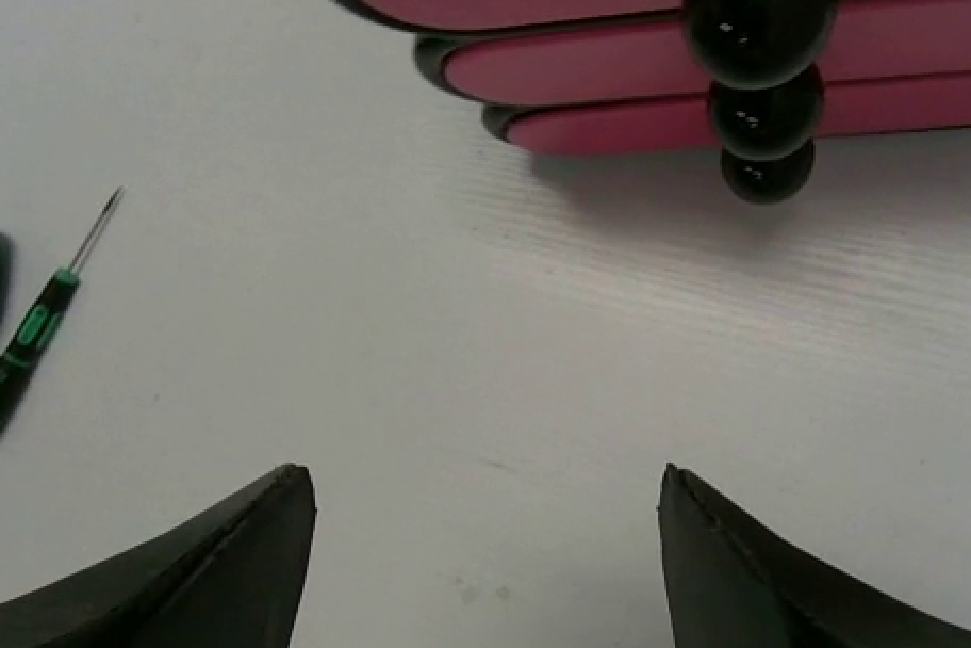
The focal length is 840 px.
**Where does the round black knob near [759, 18] sit, left or right, with respect to the gripper?**
right

**Forward gap along the gripper's pointing direction between gripper tips and the round black knob near [759, 18], in centimetres? Number only.**
7.6

